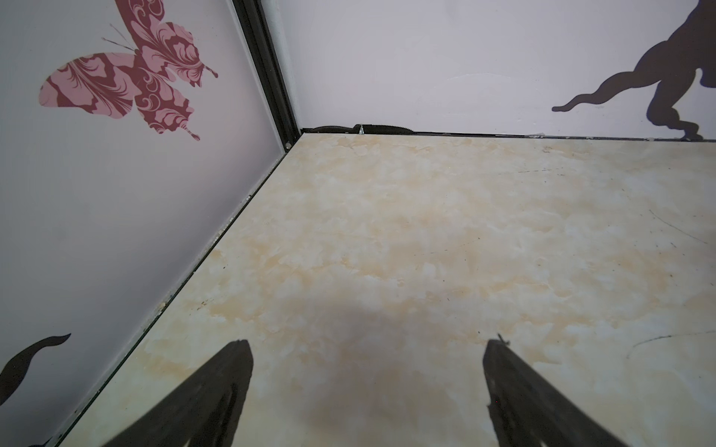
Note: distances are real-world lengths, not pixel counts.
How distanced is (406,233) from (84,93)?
1.090 ft

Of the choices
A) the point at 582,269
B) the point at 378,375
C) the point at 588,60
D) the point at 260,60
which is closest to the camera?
the point at 378,375

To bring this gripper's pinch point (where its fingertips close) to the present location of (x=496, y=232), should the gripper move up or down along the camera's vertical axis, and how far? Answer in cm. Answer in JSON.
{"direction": "up", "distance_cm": 3.5}

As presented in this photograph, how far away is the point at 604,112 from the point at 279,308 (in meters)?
0.49

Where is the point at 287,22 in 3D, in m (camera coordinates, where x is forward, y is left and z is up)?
(0.406, 0.118, 0.295)

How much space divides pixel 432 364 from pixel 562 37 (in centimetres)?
40.3

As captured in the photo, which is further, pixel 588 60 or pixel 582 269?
pixel 588 60

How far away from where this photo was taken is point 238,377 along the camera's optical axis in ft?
0.29

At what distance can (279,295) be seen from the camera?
0.783ft

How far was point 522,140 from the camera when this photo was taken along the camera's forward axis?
36.9cm

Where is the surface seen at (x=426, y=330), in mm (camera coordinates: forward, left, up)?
(201, -53, -86)

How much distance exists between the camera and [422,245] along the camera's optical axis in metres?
0.26

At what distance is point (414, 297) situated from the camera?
22.2 centimetres

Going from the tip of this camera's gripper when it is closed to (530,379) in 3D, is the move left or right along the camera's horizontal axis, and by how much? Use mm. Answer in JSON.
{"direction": "right", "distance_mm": 49}

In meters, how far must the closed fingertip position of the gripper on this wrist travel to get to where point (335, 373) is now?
0.11

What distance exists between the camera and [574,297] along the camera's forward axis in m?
0.21

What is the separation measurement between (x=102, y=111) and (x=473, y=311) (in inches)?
15.19

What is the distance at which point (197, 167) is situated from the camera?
33.5cm

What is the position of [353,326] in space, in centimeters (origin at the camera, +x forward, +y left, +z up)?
(21.1, 0.5, -8.7)

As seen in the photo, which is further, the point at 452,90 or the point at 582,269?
the point at 452,90

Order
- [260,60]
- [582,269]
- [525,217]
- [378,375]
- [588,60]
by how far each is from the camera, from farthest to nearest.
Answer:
1. [260,60]
2. [588,60]
3. [525,217]
4. [582,269]
5. [378,375]

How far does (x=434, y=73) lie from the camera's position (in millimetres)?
389

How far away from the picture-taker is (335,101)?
46.4cm

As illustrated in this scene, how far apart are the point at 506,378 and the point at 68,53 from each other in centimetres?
38.2

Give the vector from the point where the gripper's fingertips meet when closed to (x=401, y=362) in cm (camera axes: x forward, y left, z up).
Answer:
(9.3, -3.1, -5.2)

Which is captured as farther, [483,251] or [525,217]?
[525,217]
